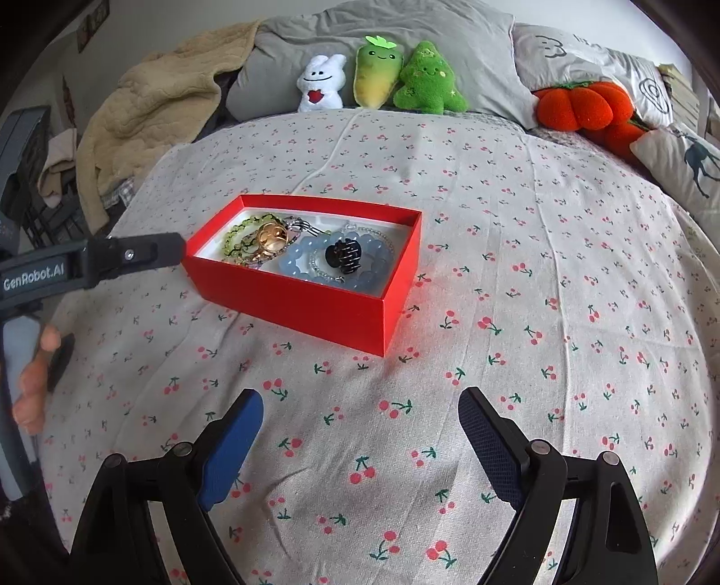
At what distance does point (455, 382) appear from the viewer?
0.524 feet

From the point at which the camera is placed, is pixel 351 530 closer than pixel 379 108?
Yes

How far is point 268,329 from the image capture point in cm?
19.9

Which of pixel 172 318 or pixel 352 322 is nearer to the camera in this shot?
pixel 352 322

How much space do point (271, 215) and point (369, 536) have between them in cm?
24.7

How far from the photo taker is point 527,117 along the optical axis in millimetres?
496

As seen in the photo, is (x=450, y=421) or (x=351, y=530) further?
(x=450, y=421)

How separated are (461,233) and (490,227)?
3.1 centimetres

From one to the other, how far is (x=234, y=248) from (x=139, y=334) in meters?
0.133

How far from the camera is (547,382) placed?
14.8cm

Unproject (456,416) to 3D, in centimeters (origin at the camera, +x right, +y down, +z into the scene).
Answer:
(5.5, 5.7, 14.7)

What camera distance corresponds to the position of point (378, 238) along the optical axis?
0.196m

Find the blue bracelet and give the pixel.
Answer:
(297, 266)

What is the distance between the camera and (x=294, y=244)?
0.628 ft

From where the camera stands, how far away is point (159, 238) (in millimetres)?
109

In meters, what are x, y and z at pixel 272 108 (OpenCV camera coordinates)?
(-0.258, -0.605, 0.608)

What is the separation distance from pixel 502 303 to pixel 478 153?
0.259 meters

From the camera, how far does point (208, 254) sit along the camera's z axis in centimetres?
20.9
